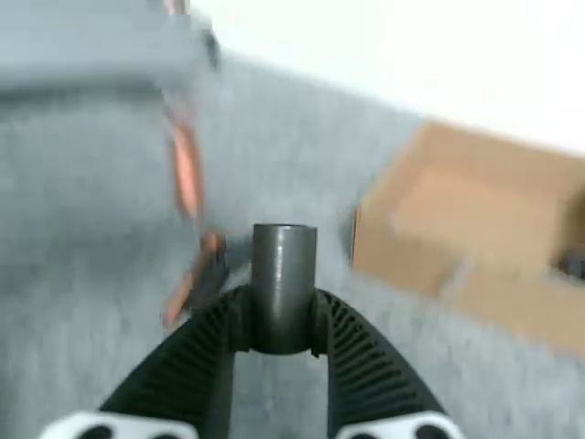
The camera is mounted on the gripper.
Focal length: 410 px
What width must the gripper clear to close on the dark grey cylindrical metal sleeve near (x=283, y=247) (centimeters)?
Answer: Measured across, the dark grey cylindrical metal sleeve near (x=283, y=247) comes to 1.7 centimeters.
